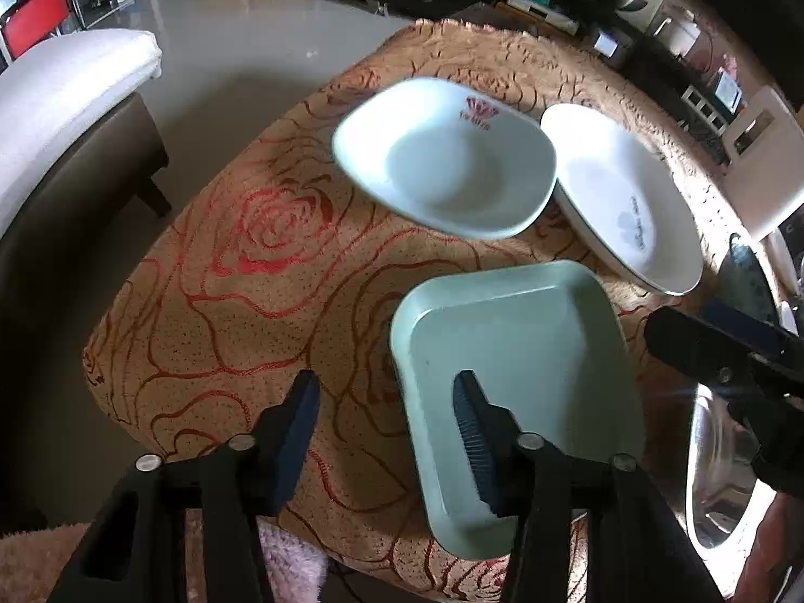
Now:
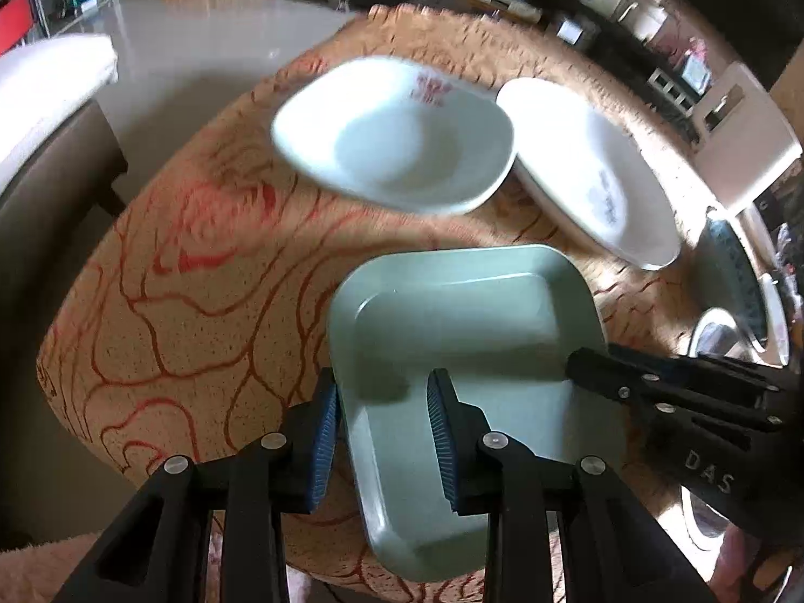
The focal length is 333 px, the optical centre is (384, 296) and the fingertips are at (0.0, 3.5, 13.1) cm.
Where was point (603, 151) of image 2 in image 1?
[636, 177]
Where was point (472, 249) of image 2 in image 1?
[512, 268]
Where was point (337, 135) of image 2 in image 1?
[391, 152]
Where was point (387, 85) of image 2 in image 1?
[438, 105]
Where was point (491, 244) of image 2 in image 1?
[529, 264]
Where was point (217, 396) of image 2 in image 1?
[274, 392]
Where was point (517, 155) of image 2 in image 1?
[557, 180]
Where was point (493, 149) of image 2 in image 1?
[535, 175]
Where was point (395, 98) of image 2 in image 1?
[445, 118]
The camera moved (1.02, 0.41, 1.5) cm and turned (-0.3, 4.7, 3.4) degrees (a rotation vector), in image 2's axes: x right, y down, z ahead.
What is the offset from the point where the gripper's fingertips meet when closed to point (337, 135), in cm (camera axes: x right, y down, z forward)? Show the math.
Same point in image 1: (391, 152)
Lens distortion: too large to triangulate
Depth ≈ 17.2 cm
Right of the camera ≈ -2.7 cm
Down from the camera ≈ -9.1 cm
From the fingertips = (right, down, depth) - fingertips = (-2.7, -9.1, 17.2) - (0.0, 3.5, 13.1) = (-2.7, -12.6, 4.1) cm
Would the fingertips close on that exact spot? no
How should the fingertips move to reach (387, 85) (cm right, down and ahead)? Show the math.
Same point in image 1: (438, 105)
Lens distortion: too large to triangulate
Depth ≈ 18.1 cm
Right of the camera ≈ 0.2 cm
Down from the camera ≈ -13.4 cm
From the fingertips = (right, down, depth) - fingertips = (0.2, -13.4, 18.1) - (0.0, 3.5, 13.1) = (0.2, -16.9, 5.0) cm
Would the fingertips close on that exact spot? no
